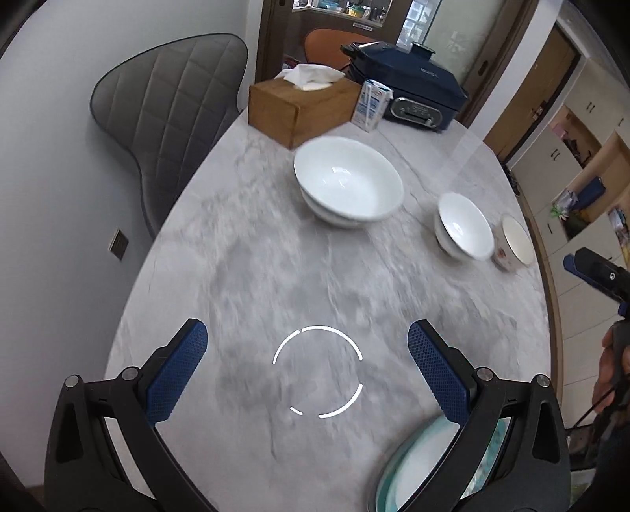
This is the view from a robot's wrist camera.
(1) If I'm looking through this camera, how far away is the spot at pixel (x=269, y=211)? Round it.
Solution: Maybe 38 cm.
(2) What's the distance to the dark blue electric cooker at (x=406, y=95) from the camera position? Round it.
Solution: About 51 cm.
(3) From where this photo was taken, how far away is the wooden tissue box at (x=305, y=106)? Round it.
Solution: Looks like 38 cm.
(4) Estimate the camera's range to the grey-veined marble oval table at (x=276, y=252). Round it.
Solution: It's 35 cm away.
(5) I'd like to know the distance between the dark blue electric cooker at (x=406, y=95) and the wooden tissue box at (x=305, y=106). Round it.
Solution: Straight line: 34 cm.
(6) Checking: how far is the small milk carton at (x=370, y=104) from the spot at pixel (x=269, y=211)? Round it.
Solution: Roughly 37 cm in a straight line.
